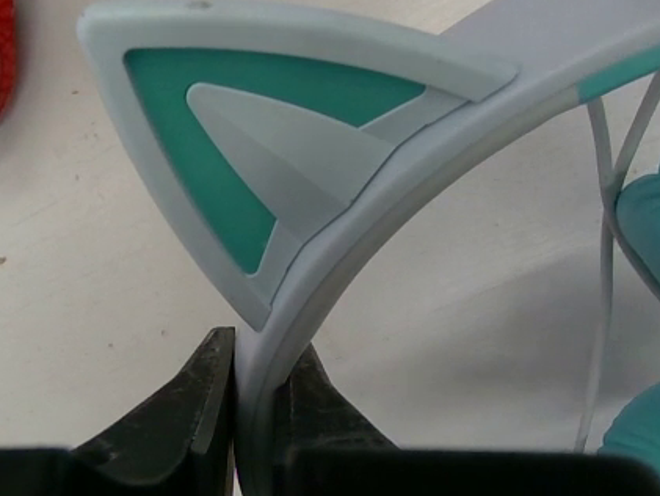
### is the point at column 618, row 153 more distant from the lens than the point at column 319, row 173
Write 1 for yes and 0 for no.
1

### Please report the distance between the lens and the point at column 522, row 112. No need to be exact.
~8 centimeters.

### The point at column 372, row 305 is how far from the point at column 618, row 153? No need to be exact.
~12 centimeters.

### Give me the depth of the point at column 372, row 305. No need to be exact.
~30 centimeters.

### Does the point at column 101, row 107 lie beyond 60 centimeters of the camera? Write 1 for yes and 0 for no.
0

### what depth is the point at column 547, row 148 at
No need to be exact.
~27 centimeters.

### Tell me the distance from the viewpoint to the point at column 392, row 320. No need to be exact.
~30 centimeters.

